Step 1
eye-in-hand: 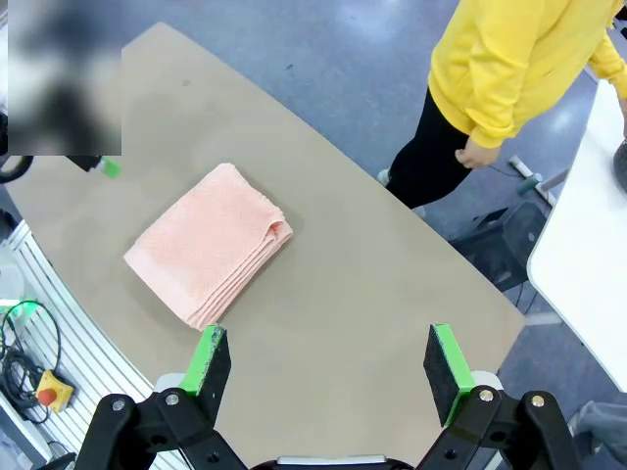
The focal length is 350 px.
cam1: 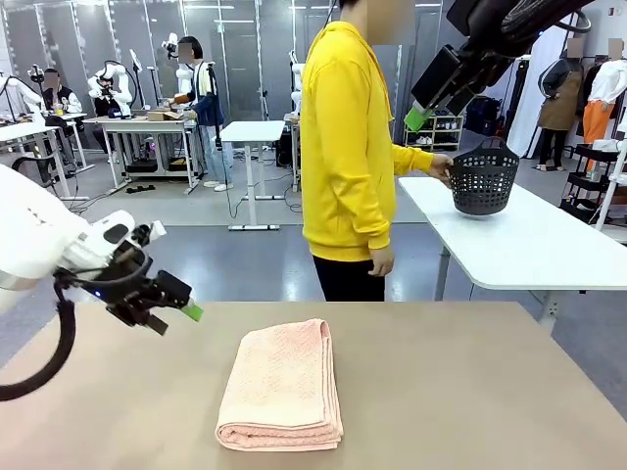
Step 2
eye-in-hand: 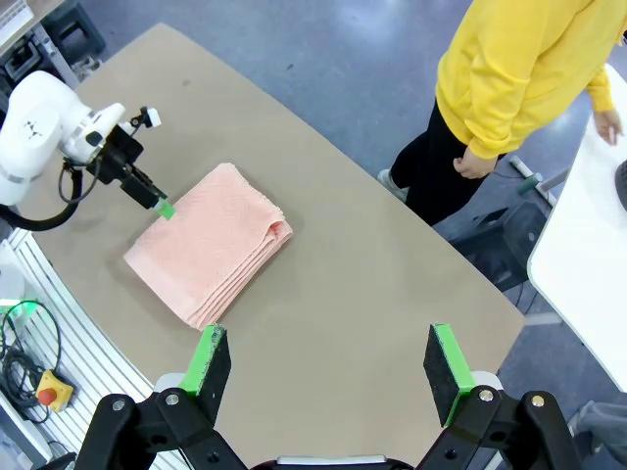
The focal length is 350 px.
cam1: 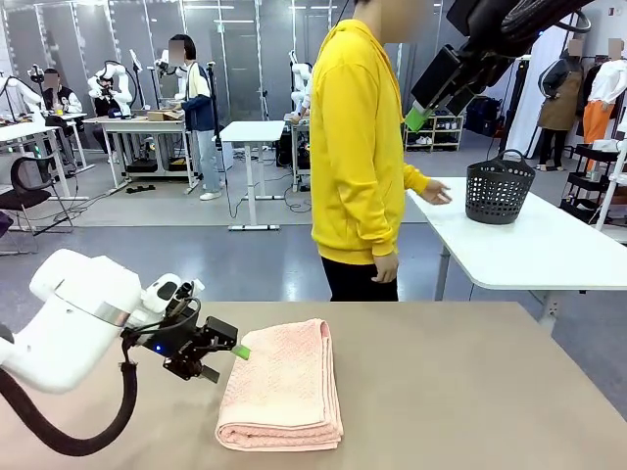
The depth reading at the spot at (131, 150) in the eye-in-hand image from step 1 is 68.6 cm.
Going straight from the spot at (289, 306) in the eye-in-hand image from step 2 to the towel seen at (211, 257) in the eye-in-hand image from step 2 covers 16.9 cm.
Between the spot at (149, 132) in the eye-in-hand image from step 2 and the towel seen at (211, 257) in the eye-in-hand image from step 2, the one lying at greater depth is the spot at (149, 132) in the eye-in-hand image from step 2.
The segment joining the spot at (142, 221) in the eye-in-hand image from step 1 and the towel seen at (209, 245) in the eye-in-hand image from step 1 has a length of 17.1 cm.
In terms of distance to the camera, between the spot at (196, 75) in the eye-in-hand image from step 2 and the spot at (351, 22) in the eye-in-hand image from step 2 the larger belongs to the spot at (351, 22) in the eye-in-hand image from step 2.
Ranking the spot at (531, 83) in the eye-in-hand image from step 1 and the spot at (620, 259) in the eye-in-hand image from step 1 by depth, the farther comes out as the spot at (620, 259) in the eye-in-hand image from step 1.
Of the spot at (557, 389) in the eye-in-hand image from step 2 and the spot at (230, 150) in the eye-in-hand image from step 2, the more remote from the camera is the spot at (557, 389) in the eye-in-hand image from step 2.
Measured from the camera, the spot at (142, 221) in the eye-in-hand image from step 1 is 65.3 cm away.
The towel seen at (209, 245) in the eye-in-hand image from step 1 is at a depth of 60.8 cm.
